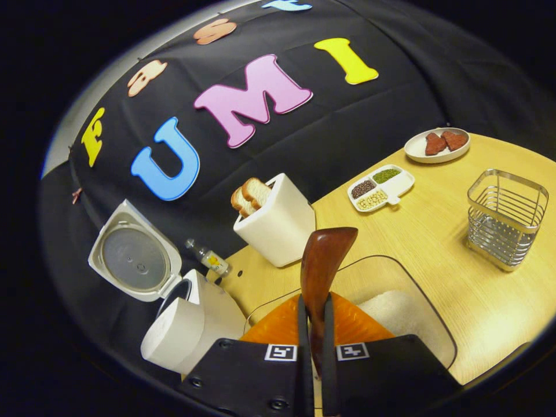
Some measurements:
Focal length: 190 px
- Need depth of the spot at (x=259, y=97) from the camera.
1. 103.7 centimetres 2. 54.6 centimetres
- 2
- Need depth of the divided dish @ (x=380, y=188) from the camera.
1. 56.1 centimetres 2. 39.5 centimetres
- 2
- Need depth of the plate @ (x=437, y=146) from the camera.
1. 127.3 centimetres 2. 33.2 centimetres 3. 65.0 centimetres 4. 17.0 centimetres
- 2
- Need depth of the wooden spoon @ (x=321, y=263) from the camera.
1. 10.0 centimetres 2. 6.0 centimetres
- 1
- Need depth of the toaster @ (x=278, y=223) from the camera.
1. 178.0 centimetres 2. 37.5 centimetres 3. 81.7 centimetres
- 2
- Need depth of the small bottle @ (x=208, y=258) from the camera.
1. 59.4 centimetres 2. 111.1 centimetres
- 1
